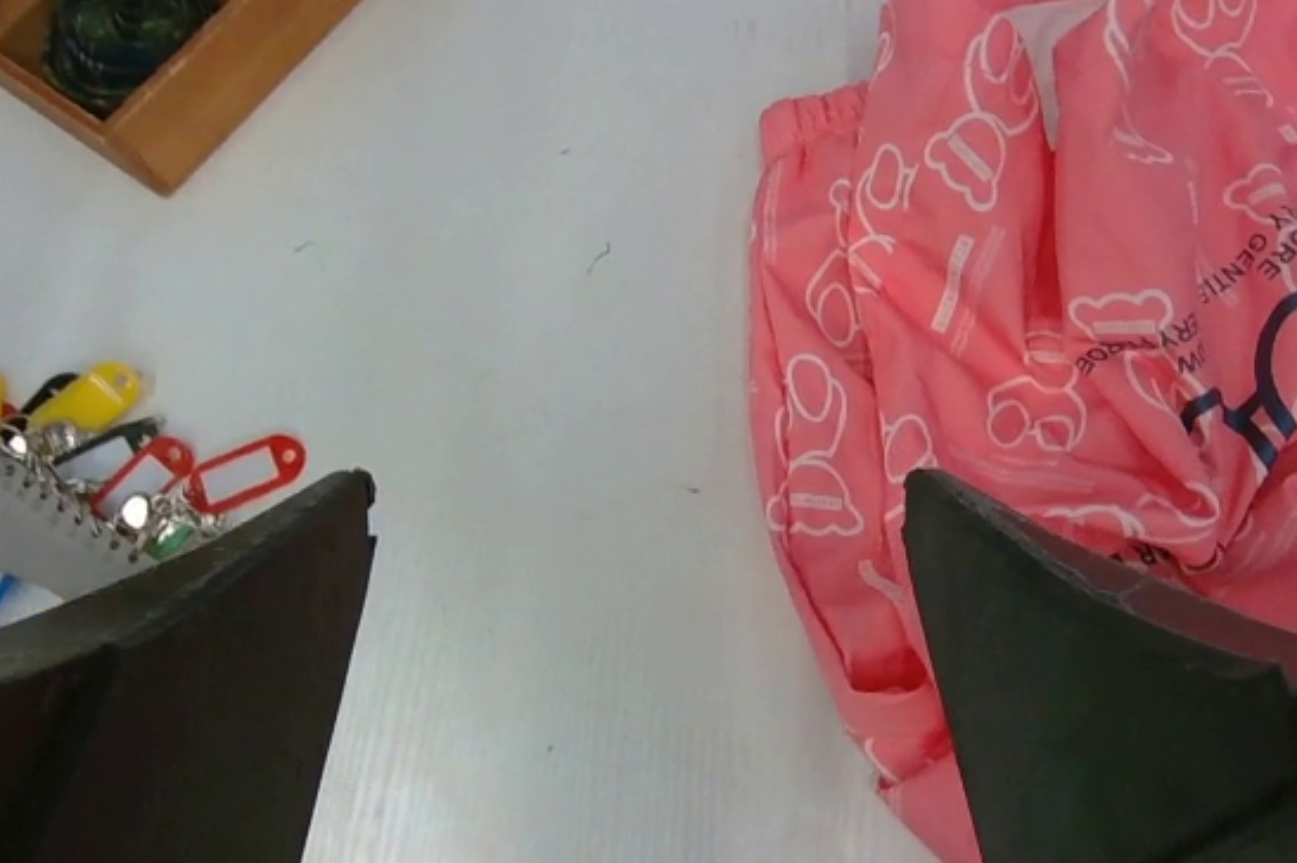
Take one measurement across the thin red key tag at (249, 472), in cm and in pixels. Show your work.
Actual span ≈ 5.1 cm
Edge pixels: (188, 497), (305, 450)
Span in pixels = sqrt((305 - 188)^2 + (497 - 450)^2) = 126 px
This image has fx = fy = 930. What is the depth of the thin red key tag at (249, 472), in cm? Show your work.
Distance from the camera = focal length * actual span / span in pixels = 930 * 5.1 / 126 = 37.6 cm
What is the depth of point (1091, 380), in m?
0.320
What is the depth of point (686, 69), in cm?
43.5
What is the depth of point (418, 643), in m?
0.350
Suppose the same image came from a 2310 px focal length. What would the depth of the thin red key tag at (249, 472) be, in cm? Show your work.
Distance from the camera = focal length * actual span / span in pixels = 2310 * 5.1 / 126 = 93.5 cm
